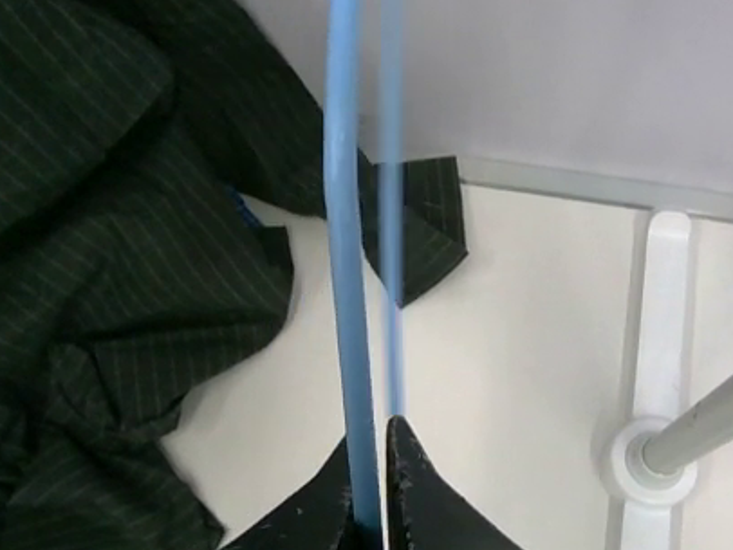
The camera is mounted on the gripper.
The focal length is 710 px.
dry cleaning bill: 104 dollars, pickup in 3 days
If the gripper were to line up with the black pinstriped garment located at (0, 256), would it shift left or right?
Left.
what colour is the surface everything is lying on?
white or off-white
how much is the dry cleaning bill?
104 dollars
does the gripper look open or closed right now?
it looks closed, or very nearly, with its tips almost together.
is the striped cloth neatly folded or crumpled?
it's crumpled and lying loosely on the surface.
Can you tell how far the black pinstriped garment located at (0, 256) is from the camera?
17.6 inches.
